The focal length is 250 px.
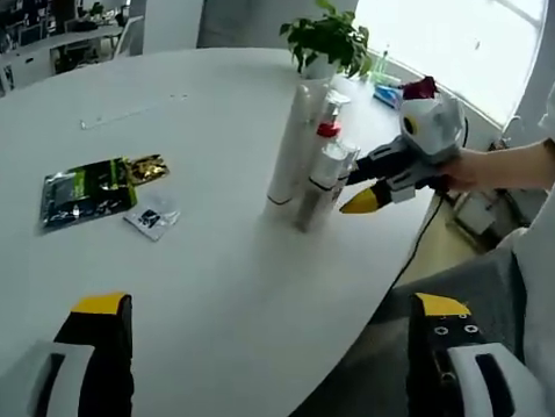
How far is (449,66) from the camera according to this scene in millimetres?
1503

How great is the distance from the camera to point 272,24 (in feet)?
7.580

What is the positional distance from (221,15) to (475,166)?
11.916 feet

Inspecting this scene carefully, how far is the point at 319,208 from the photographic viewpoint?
0.294m

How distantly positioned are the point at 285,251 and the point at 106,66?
965mm

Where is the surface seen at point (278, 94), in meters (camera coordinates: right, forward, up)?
(0.003, 0.685, 0.342)

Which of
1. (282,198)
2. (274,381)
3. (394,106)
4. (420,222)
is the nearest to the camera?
(274,381)

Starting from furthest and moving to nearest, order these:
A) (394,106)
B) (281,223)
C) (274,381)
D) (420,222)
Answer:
(394,106) → (420,222) → (281,223) → (274,381)

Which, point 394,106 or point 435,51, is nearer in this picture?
point 394,106

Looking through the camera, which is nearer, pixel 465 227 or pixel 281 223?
pixel 281 223

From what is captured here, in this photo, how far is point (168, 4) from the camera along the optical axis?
1781 mm

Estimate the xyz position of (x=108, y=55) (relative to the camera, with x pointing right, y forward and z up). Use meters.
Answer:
(-2.661, 2.604, 2.347)

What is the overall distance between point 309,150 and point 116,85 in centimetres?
64.9

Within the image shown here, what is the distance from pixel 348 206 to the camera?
30.2cm

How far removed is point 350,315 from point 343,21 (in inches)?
39.89

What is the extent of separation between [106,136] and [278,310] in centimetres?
43.0

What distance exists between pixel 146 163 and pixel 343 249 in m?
0.326

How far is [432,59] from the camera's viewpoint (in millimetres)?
1580

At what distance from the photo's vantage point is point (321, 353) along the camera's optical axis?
0.220m

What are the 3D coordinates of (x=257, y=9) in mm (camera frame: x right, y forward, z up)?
(-232, 2289, 2427)

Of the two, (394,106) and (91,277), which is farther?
(394,106)

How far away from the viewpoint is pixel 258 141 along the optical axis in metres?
0.469

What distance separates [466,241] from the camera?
1.632 metres
